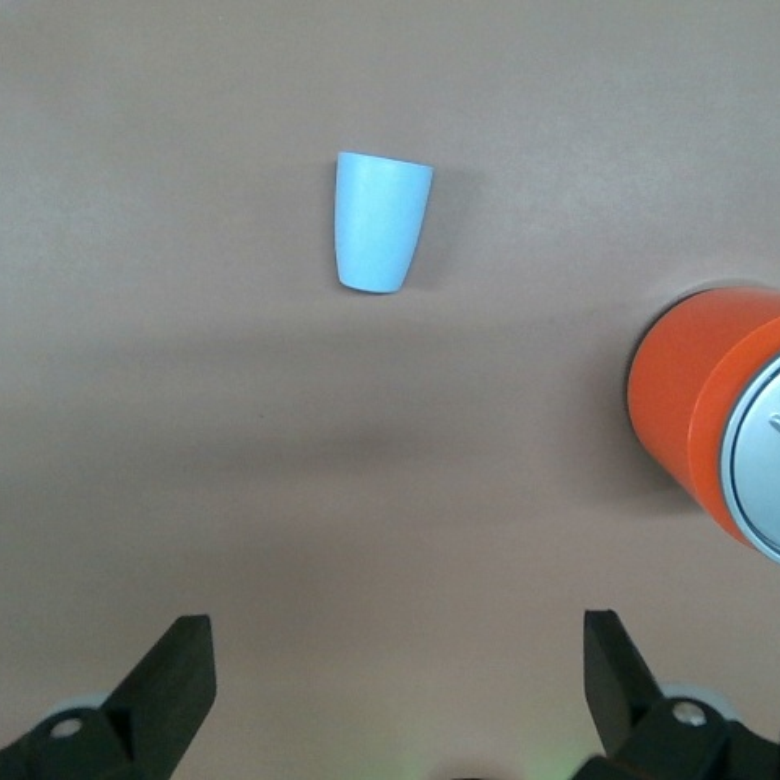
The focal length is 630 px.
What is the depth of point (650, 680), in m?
0.116
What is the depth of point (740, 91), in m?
0.521
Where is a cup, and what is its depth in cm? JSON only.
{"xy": [381, 190], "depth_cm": 49.9}
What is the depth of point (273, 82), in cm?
53.6
